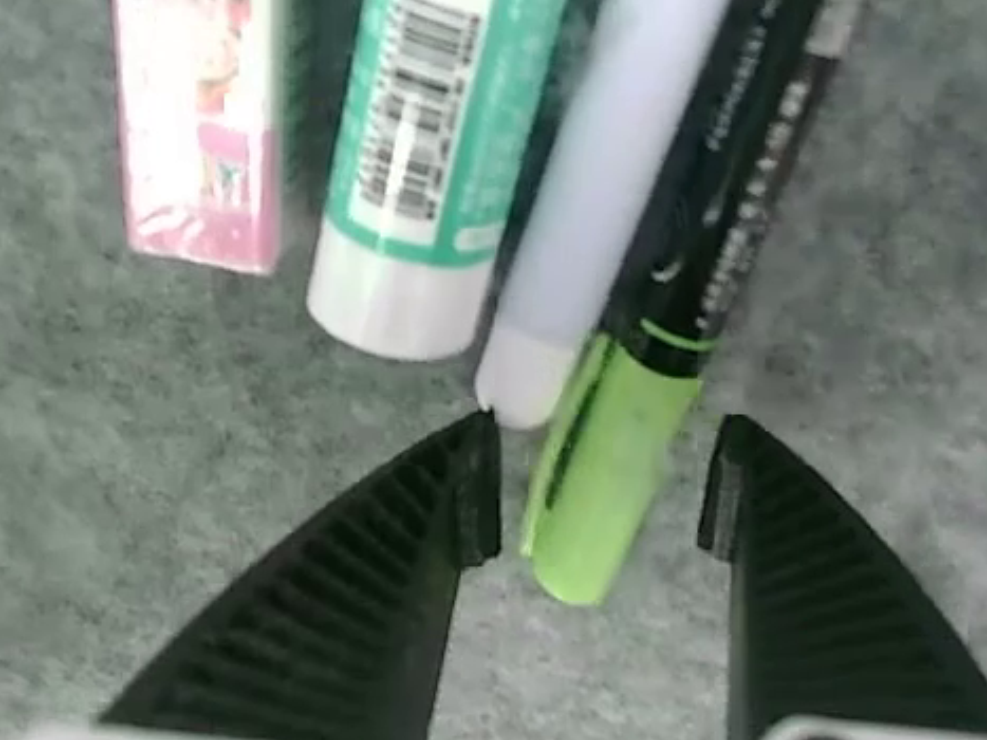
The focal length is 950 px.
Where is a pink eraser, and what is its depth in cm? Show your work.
Location: (201, 22)
Edge pixels: (113, 31), (280, 31)
Span in pixels = 280 - 113 = 167 px
Real span ≈ 1.7 cm
Depth = focal length * real span / span in pixels = 950 * 1.7 / 167 = 9.7 cm
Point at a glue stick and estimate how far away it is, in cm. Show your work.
Location: (447, 66)
Edge pixels: (358, 31), (543, 84)
Span in pixels = sqrt((543 - 358)^2 + (84 - 31)^2) = 192 px
Real span ≈ 2.0 cm
Depth = focal length * real span / span in pixels = 950 * 2.0 / 192 = 9.9 cm
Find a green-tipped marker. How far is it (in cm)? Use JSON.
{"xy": [700, 275], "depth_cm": 11.7}
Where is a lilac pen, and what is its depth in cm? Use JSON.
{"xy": [626, 104], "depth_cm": 10.6}
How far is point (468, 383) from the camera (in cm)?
13.3
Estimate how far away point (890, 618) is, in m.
0.094
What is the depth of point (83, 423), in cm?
14.0
